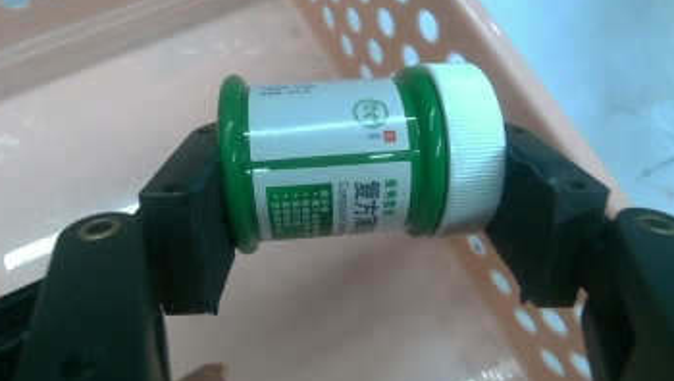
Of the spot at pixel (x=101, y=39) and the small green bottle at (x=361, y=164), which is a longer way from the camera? the spot at pixel (x=101, y=39)
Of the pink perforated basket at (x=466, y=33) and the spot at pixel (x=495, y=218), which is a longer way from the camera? the pink perforated basket at (x=466, y=33)
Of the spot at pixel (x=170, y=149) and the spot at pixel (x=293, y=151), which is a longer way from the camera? the spot at pixel (x=170, y=149)
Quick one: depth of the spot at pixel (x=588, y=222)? ~6 cm
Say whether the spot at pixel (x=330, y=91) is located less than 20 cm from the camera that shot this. yes
